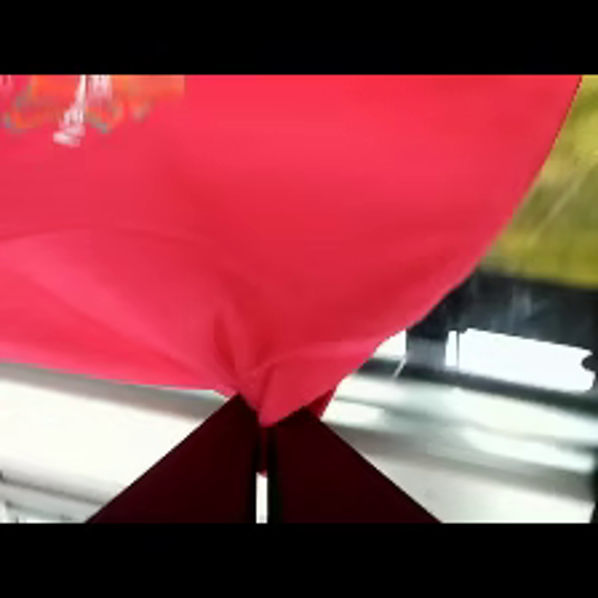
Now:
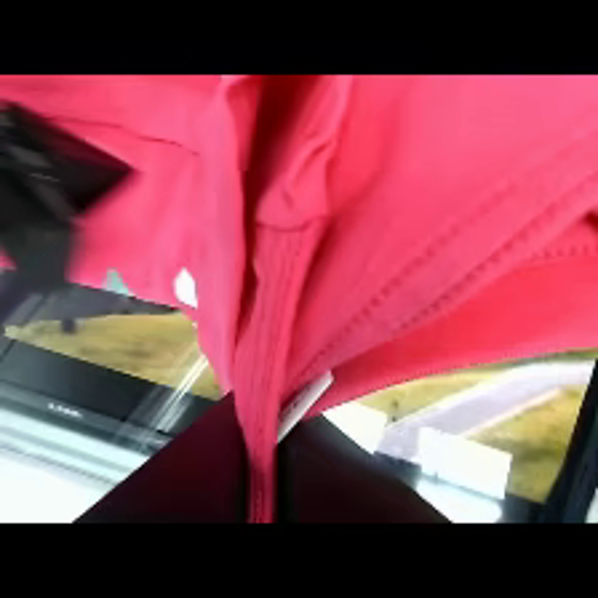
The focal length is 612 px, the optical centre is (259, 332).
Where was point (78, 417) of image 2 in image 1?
out of view
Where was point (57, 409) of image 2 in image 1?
out of view
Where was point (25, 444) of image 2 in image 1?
out of view
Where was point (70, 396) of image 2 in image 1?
out of view
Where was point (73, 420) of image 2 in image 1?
out of view
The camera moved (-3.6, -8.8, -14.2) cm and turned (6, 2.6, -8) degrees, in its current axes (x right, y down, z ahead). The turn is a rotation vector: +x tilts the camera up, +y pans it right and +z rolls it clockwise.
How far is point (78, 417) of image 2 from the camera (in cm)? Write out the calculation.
Match in image 1: out of view, so can't triangulate
Depth by eye ≈ 53.9 cm
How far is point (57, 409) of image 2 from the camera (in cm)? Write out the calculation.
Match in image 1: out of view, so can't triangulate
Depth by eye ≈ 54.3 cm
